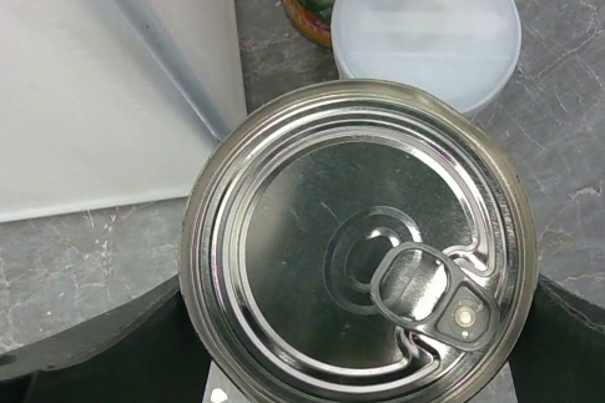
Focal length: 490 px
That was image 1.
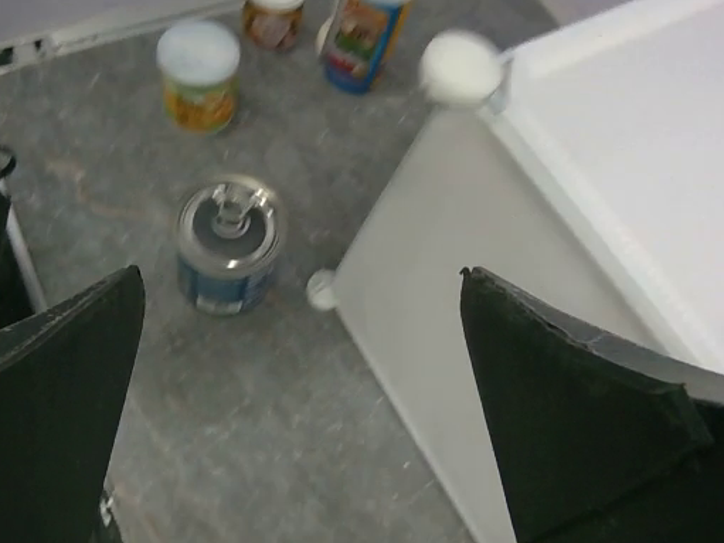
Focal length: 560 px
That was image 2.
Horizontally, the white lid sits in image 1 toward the right.
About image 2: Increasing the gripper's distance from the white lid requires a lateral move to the right.
